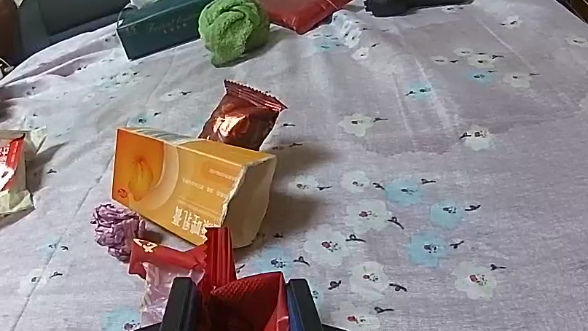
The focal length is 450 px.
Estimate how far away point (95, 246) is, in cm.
26.2
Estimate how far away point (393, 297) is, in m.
0.172
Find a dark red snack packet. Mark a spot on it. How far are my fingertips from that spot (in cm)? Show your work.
Where the fingertips would meet: at (238, 298), depth: about 12.9 cm
Dark red snack packet: at (245, 114), depth: about 25.1 cm
Forward = object depth - fingertip depth = 25.1 - 12.9 = 12.2 cm
Right of the fingertips: about 0.5 cm
Down from the fingertips: about -7.1 cm
Total distance = sqrt(forward^2 + right^2 + down^2) = sqrt(12.2^2 + 0.5^2 + (-7.1)^2) = 14.1 cm
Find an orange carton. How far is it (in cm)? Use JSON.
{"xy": [189, 187], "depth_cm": 22.9}
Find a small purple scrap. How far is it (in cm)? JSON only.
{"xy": [116, 226], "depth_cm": 23.6}
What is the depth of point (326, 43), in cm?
41.2
